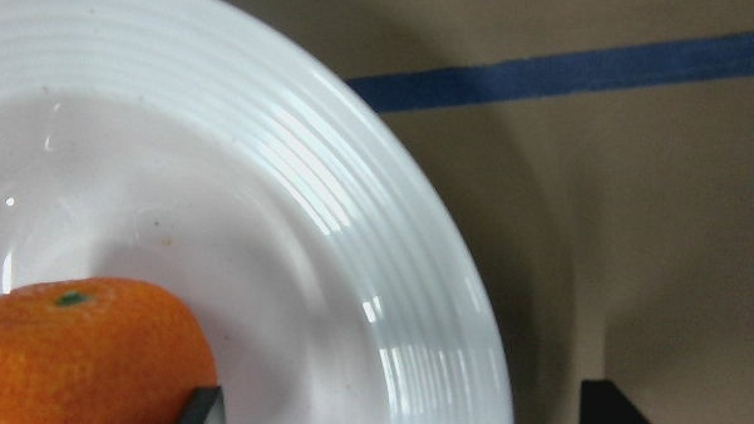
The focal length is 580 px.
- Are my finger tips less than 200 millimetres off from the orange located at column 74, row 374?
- yes
